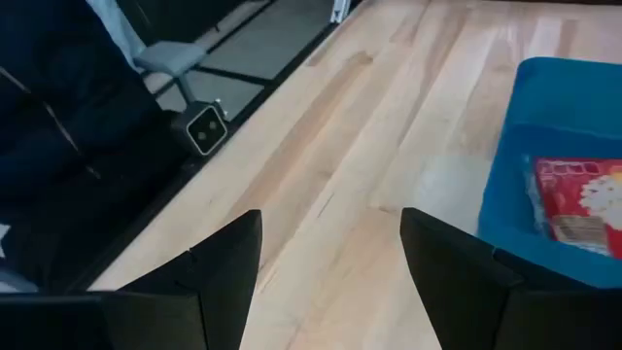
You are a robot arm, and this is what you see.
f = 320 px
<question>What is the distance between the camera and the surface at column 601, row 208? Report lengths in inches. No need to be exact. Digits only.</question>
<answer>9</answer>
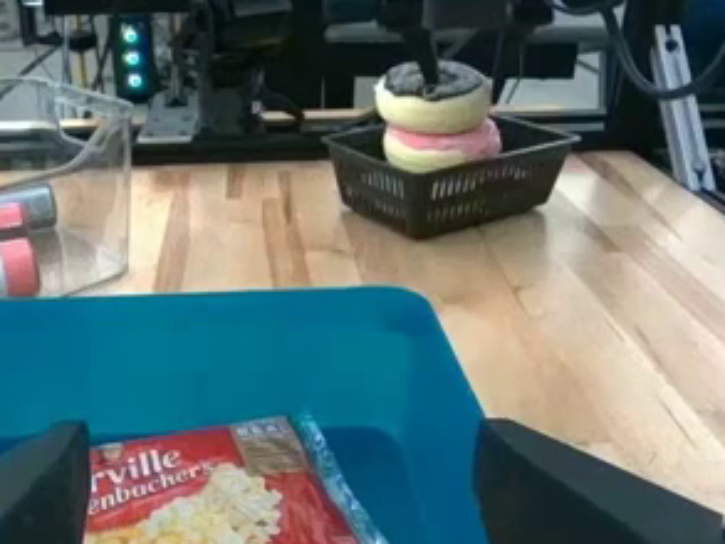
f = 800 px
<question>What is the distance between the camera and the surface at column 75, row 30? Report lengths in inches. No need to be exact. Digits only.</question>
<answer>43</answer>
